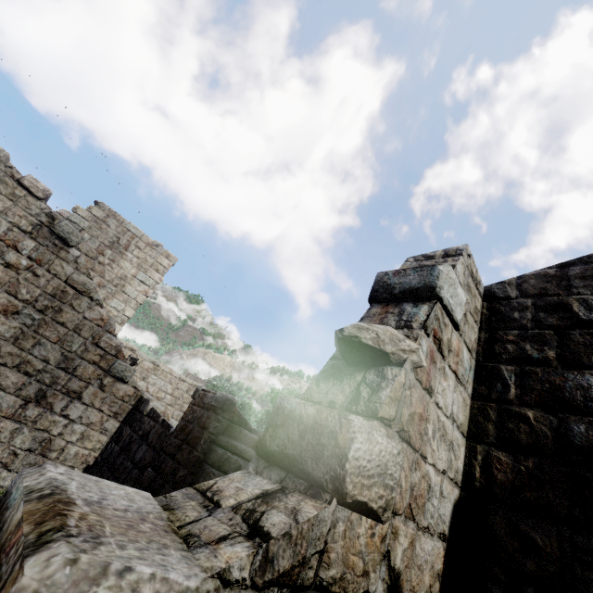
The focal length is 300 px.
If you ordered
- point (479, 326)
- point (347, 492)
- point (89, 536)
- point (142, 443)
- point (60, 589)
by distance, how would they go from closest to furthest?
point (60, 589)
point (89, 536)
point (347, 492)
point (479, 326)
point (142, 443)

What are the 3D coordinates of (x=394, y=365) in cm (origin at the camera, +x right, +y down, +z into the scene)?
(78, 55, 235)

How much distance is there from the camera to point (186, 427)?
5.96m

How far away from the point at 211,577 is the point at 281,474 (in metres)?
0.84

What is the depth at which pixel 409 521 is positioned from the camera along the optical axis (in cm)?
217

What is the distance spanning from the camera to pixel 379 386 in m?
2.21

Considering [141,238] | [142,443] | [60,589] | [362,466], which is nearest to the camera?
[60,589]

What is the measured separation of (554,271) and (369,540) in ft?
12.8

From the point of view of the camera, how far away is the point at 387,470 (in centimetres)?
195

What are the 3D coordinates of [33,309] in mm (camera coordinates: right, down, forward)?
(-6866, 351, 7750)

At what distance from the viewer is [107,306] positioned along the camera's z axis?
12945 millimetres

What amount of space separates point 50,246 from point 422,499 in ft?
33.1

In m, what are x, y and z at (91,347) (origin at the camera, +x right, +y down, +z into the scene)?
(-5.93, 1.49, 8.56)

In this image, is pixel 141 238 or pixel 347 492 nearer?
pixel 347 492

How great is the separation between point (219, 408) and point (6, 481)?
20.1ft

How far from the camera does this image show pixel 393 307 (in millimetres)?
3160

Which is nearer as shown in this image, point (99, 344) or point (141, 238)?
point (99, 344)

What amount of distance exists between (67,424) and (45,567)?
31.3 ft

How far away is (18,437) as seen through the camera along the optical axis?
24.1 ft

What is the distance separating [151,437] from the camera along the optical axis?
7262 mm

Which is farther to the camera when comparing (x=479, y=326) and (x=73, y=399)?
(x=73, y=399)

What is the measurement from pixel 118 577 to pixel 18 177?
10.5 metres

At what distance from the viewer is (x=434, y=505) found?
2.49 m
